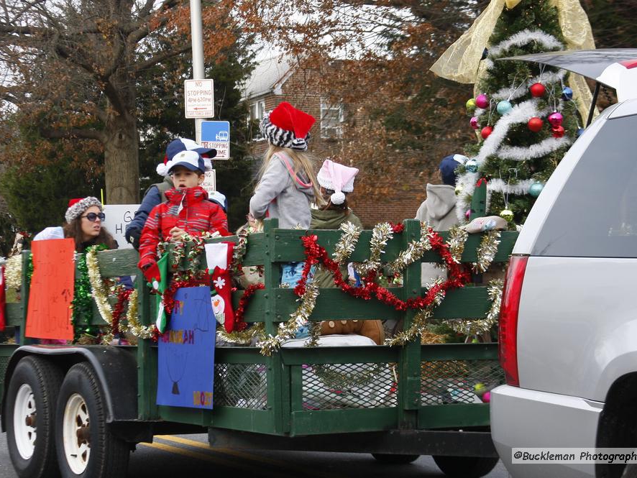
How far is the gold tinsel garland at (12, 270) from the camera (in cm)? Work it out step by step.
Edge pixels: (16, 254), (16, 290)
Physical size ≈ 27.2 cm
Apparent size = 290 − 254 = 36 px
Focal length ≈ 1840 px
Depth = focal length × physical size ÷ apparent size = 1840 × 27.2 ÷ 36 = 1390.2 cm
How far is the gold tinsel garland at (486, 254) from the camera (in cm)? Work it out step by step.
Edge pixels: (494, 230), (479, 273)
Physical size ≈ 23.6 cm
Apparent size = √((494 − 479)² + (273 − 230)²) = 46 px
Depth = focal length × physical size ÷ apparent size = 1840 × 23.6 ÷ 46 = 944.0 cm
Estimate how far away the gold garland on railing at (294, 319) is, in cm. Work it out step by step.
Edge pixels: (314, 283), (268, 356)
Physical size ≈ 41.8 cm
Apparent size = √((314 − 268)² + (356 − 283)²) = 86 px
Depth = focal length × physical size ÷ apparent size = 1840 × 41.8 ÷ 86 = 894.3 cm
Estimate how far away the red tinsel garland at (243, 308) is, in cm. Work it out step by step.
Edge pixels: (255, 284), (237, 331)
Physical size ≈ 25.9 cm
Apparent size = √((255 − 237)² + (331 − 284)²) = 50 px
Depth = focal length × physical size ÷ apparent size = 1840 × 25.9 ÷ 50 = 953.1 cm
